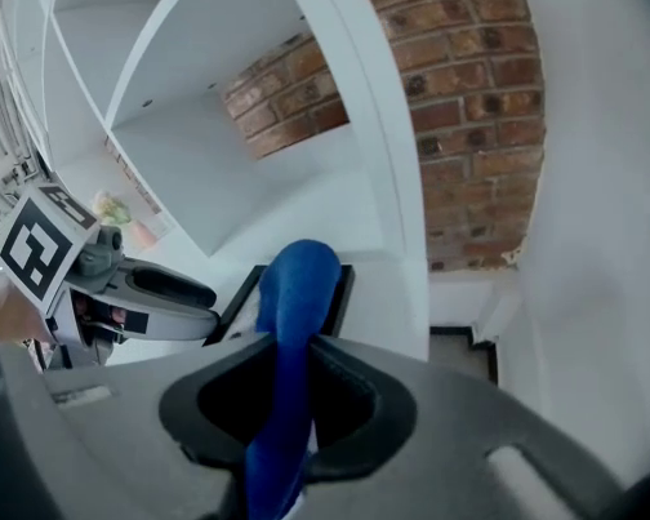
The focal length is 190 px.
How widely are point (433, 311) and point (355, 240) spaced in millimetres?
652

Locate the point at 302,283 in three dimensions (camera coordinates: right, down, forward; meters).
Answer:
(-0.013, 0.014, 0.116)

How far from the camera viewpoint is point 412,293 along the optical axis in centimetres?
13.8

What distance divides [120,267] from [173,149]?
186 millimetres

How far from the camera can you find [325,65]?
0.261 meters

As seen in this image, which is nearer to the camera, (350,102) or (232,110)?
(350,102)

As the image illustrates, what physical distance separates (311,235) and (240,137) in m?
0.282

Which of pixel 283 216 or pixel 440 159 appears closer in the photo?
pixel 283 216

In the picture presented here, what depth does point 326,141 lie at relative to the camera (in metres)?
0.303

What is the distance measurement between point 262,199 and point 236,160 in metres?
0.091

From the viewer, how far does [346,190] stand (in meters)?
0.257

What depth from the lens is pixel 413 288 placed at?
0.140 m

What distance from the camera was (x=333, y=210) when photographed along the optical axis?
0.768ft

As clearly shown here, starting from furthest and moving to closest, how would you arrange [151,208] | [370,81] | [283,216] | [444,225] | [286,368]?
[151,208]
[444,225]
[283,216]
[286,368]
[370,81]

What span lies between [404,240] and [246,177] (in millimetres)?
321

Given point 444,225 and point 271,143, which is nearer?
point 271,143

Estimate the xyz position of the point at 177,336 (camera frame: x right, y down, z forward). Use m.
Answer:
(-0.116, 0.066, 0.127)

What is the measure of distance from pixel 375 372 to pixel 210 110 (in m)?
0.410

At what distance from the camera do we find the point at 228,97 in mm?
330

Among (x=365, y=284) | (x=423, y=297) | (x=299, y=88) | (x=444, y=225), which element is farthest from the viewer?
(x=444, y=225)

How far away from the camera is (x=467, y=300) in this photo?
0.587 m

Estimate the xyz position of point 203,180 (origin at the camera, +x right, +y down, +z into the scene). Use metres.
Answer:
(-0.188, -0.122, 0.248)

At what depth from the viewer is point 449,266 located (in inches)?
22.55
